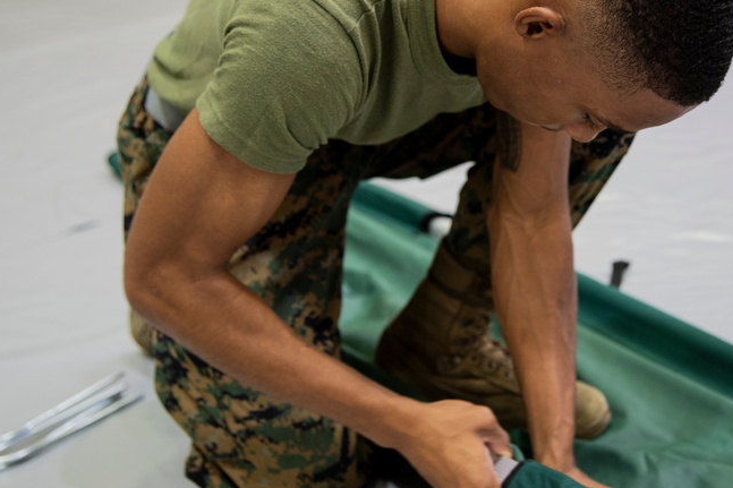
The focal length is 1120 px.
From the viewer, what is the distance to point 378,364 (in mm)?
1632

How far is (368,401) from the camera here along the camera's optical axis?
1186 mm

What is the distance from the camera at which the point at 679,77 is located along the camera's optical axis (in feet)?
3.14

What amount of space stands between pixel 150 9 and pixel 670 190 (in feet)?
7.05

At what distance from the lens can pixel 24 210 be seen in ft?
7.76

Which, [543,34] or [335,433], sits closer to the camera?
[543,34]

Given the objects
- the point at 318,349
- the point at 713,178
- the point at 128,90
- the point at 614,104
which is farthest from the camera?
the point at 128,90

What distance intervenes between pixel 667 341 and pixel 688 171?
69cm

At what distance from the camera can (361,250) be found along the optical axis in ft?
6.47

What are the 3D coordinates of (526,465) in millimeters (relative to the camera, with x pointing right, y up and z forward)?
(166, -231, 1161)

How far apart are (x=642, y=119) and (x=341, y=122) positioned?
0.30 meters

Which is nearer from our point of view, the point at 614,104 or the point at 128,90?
the point at 614,104

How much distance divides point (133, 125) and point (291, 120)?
0.46 metres

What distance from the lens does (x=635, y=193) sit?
2.13 metres

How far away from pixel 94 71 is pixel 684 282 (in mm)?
1945

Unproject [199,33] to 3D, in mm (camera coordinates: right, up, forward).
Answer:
(-191, 242, 1291)

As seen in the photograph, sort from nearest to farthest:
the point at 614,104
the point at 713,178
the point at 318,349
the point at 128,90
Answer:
the point at 614,104 < the point at 318,349 < the point at 713,178 < the point at 128,90

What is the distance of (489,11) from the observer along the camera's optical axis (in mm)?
1080

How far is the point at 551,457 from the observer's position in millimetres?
1319

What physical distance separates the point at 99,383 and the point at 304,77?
33.6 inches

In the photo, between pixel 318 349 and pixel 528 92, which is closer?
pixel 528 92

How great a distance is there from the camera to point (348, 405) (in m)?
1.19

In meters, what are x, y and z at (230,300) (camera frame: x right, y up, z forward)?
(-0.14, -0.06, 1.17)
